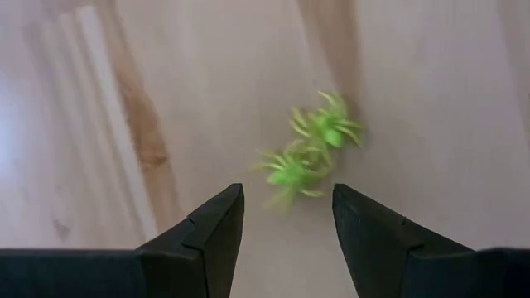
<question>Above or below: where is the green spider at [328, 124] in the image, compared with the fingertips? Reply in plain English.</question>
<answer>The green spider at [328, 124] appears above the fingertips in the image.</answer>
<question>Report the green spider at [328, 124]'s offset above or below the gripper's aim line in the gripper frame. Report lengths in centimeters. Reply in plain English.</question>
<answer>Approximately 2.4 centimetres up.</answer>
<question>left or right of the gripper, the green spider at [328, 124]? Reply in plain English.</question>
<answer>Right, judging by the image.</answer>
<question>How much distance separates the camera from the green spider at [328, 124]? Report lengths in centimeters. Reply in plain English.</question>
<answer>12.6 centimetres, roughly.</answer>
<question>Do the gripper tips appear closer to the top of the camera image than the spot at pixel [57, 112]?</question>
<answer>No.</answer>
